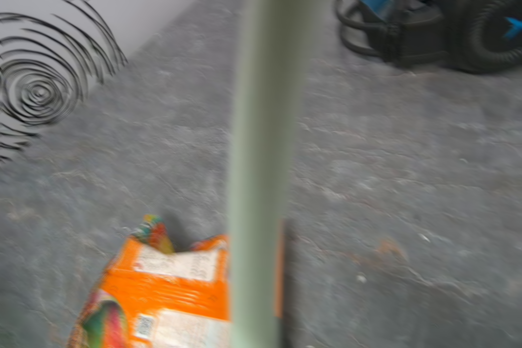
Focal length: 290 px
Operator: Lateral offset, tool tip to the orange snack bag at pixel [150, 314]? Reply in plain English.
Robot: Roughly 6.7 cm left for the orange snack bag at pixel [150, 314].
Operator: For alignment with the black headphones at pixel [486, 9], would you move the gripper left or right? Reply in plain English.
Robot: The answer is right.
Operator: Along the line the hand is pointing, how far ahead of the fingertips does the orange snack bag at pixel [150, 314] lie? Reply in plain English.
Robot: About 6.4 cm, forward only.
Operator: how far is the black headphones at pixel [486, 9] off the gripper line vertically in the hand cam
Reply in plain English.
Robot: 8.7 cm up.
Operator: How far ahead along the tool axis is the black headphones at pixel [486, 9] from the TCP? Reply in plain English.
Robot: About 18.3 cm along the axis.
